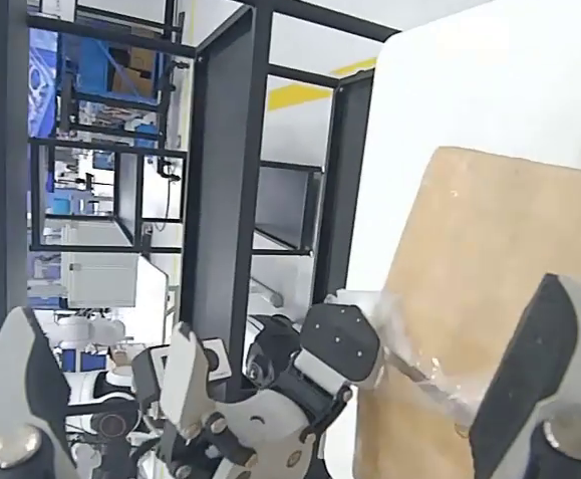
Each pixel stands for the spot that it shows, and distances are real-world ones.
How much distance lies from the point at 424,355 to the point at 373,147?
412 millimetres

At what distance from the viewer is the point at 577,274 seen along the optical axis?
0.648 ft

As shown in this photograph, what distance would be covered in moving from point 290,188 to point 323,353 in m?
1.796

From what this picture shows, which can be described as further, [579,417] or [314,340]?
[314,340]

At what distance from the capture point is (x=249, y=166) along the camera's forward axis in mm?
748

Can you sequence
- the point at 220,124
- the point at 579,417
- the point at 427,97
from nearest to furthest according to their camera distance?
the point at 579,417, the point at 427,97, the point at 220,124

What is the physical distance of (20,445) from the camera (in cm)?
7.7

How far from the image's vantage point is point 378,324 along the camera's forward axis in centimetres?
29.2

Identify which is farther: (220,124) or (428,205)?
(220,124)

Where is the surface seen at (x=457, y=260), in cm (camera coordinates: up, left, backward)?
(-1.6, -8.5, -25.5)

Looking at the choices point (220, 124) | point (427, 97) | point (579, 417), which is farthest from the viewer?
point (220, 124)

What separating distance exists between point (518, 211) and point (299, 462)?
0.189 m

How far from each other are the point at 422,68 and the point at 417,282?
354 mm

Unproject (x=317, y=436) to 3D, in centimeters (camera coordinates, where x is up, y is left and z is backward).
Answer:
(-12.5, -1.3, -29.1)

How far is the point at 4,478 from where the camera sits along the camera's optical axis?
0.239 ft

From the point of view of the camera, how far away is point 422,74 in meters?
0.549

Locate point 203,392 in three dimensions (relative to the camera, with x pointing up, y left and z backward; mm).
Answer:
(-76, 44, -226)

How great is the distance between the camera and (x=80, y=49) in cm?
361.7

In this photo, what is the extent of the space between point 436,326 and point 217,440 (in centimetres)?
12.7

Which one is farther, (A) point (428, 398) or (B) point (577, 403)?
(A) point (428, 398)

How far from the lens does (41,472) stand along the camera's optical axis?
0.073m

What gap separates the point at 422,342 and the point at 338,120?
99.5 cm

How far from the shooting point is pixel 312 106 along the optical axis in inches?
83.81
